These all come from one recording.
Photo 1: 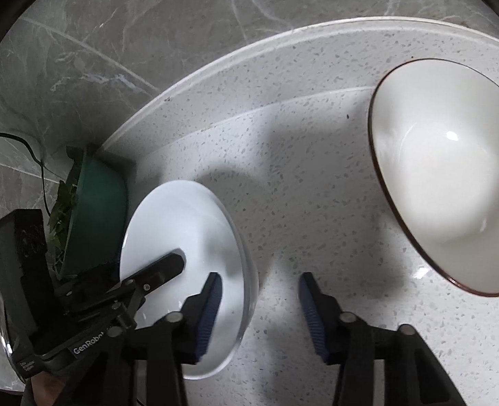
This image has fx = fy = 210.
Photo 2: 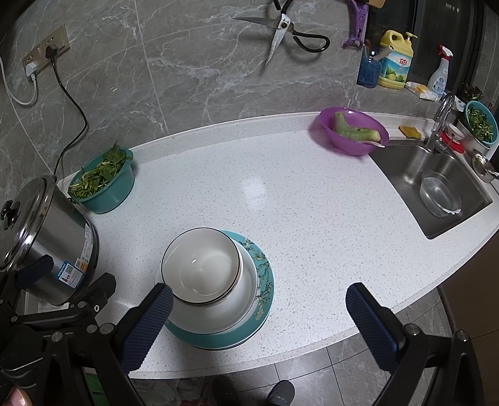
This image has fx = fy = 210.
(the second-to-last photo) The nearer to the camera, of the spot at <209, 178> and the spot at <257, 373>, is the spot at <257, 373>.
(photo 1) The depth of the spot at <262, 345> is 121 mm.
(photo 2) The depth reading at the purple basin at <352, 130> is 545 mm.
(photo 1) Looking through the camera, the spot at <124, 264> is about 143 mm away.
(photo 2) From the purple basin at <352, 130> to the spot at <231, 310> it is 569 mm.
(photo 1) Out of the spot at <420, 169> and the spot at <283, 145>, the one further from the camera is the spot at <283, 145>.
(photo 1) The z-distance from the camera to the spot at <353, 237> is 115 mm.
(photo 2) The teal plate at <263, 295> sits 284 mm from the camera.
